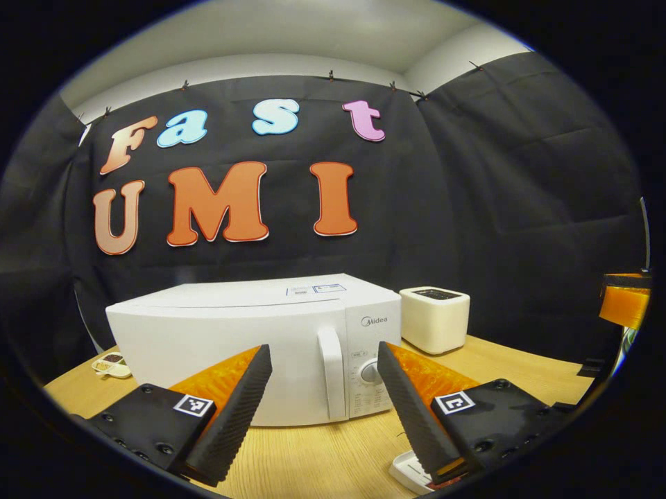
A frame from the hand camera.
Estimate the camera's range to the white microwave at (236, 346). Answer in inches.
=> 8.3 in
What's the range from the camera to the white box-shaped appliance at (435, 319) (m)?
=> 0.446 m
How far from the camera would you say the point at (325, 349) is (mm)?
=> 211 mm
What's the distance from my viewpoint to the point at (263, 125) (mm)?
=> 737 mm
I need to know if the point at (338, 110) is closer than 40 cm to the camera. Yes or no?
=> No
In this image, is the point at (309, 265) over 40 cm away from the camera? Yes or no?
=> Yes
